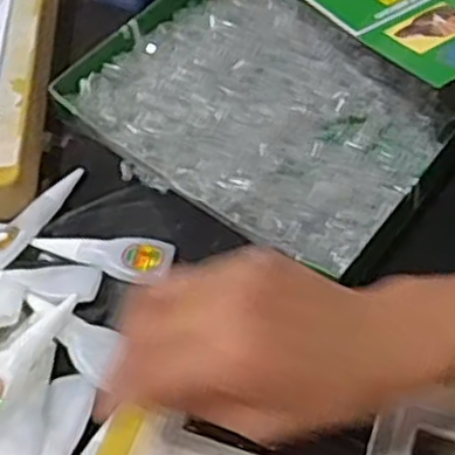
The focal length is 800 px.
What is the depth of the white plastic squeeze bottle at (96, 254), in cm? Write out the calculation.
Opposite edges: (32, 246), (174, 247)
Actual span ≈ 9.0 cm
Span in pixels = √((174 − 32)² + (247 − 246)²) = 142 px
Depth = focal length × actual span ÷ span in pixels = 800 × 9.0 ÷ 142 = 50.7 cm
